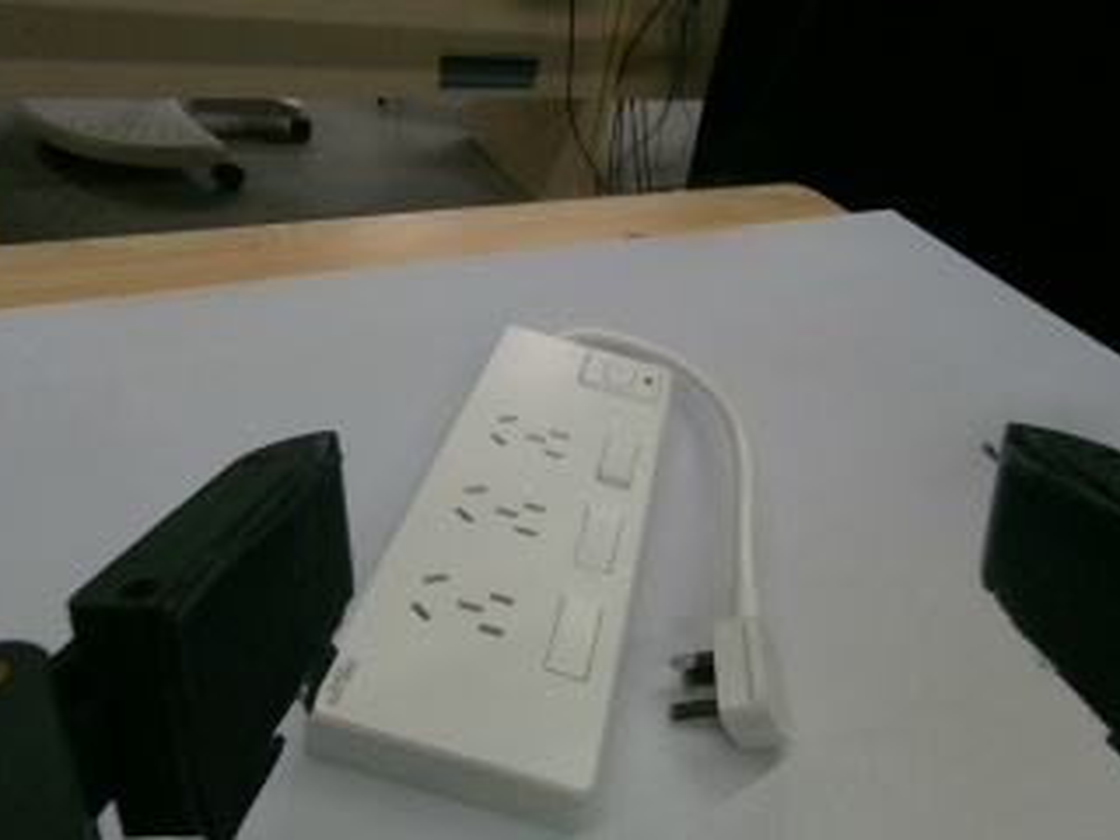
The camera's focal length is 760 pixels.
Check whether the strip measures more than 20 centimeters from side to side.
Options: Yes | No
No
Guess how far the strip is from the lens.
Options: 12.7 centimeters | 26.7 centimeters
26.7 centimeters
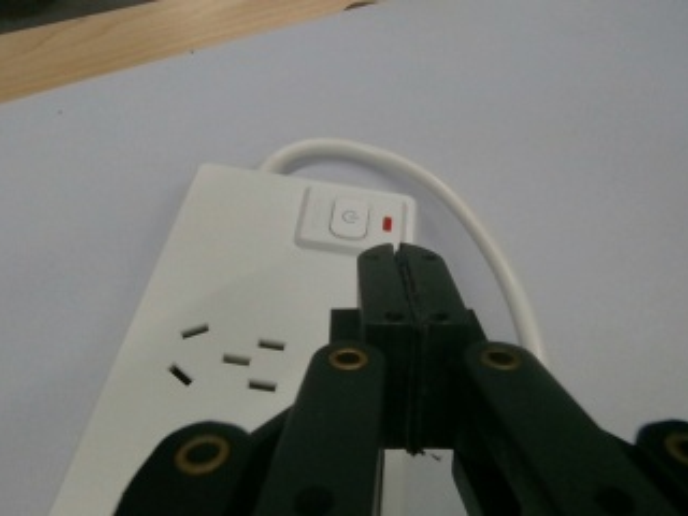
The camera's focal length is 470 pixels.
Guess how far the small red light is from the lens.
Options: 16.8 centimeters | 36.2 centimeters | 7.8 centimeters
16.8 centimeters
